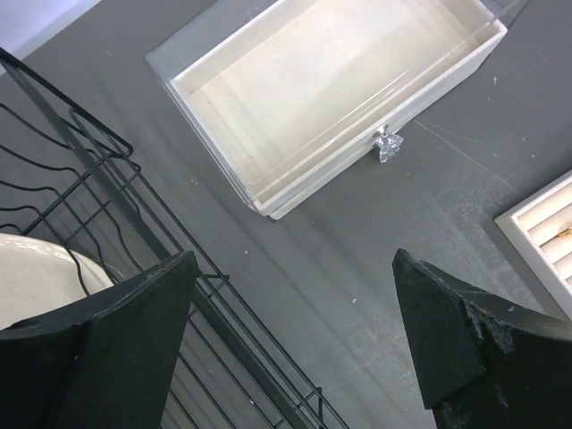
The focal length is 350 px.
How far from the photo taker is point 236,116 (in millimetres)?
298

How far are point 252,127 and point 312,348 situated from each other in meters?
0.198

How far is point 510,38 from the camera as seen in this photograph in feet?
1.046

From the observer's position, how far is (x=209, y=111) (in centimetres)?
30.1

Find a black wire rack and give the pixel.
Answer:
(88, 152)

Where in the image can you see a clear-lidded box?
(267, 201)

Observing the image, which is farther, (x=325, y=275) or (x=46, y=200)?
(x=46, y=200)

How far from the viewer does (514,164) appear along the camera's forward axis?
0.998ft

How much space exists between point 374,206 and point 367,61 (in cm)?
12.4

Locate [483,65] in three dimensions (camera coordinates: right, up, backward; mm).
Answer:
(178, 138, -319)

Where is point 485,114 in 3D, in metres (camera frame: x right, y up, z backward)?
(0.177, 0.091, -0.313)

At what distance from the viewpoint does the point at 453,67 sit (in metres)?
0.256

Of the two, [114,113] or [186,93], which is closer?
[186,93]

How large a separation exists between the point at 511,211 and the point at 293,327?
0.208m

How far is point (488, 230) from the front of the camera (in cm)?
30.0

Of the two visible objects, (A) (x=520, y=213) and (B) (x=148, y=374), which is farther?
(A) (x=520, y=213)

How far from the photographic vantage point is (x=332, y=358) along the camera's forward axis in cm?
30.3

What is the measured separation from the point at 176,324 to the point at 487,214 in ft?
0.915

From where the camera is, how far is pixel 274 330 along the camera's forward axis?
1.027 feet
